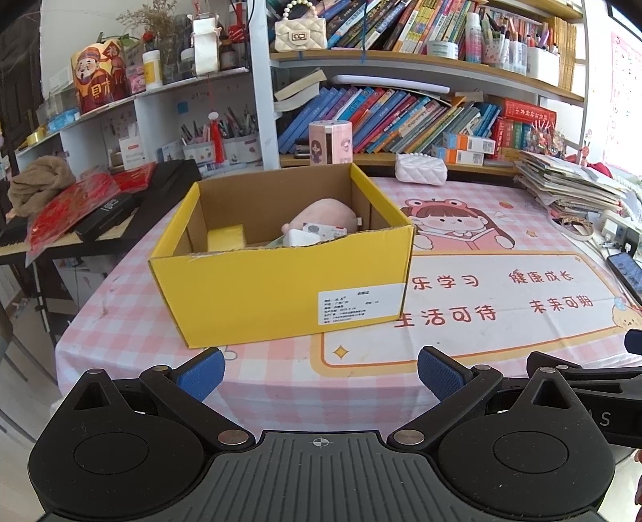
The real-world distance between the spot at pixel column 371, row 324 and the spot at pixel column 114, row 213 is approximately 60 cm.
The camera is separated from the spot at pixel column 186, row 41 by 62 cm.
The spot at pixel column 368, row 154 and the spot at pixel column 244, row 279 are 65 cm apart.
The nearer to the camera, of the spot at pixel column 114, row 213 and the spot at pixel column 423, row 466, is the spot at pixel column 423, row 466.
The spot at pixel column 423, row 466 lies at a distance from the spot at pixel column 185, row 343 of about 30 cm.
From where the picture was taken, the spot at pixel column 185, row 343 is about 29 cm away.
